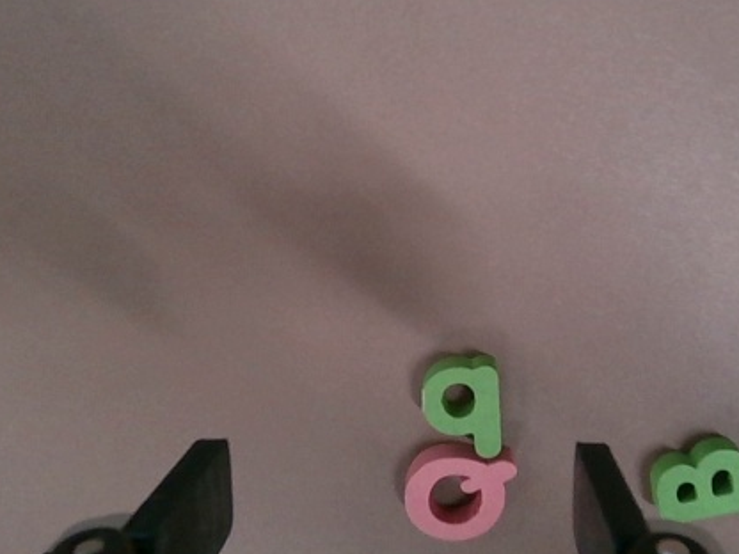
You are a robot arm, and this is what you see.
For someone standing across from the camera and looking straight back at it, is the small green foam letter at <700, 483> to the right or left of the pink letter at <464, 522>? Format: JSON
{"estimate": "left"}
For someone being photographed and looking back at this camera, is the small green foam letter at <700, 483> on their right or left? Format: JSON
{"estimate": "left"}
